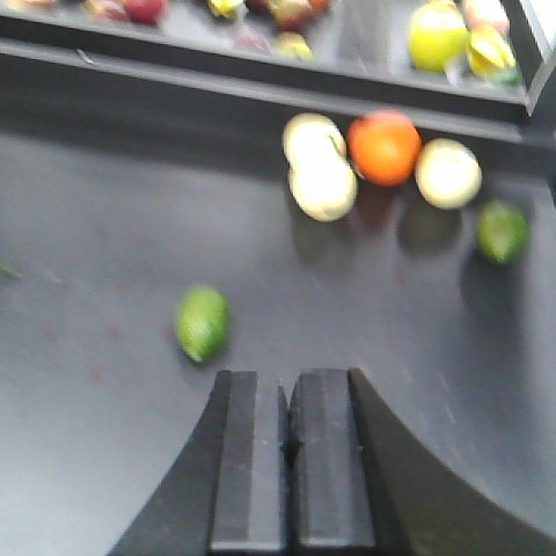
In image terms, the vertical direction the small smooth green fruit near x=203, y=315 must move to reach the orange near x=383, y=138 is up.
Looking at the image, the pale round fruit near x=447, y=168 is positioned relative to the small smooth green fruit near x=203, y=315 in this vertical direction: up.
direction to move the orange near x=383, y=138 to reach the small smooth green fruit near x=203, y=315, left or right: left
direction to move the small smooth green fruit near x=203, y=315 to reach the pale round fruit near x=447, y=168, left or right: right
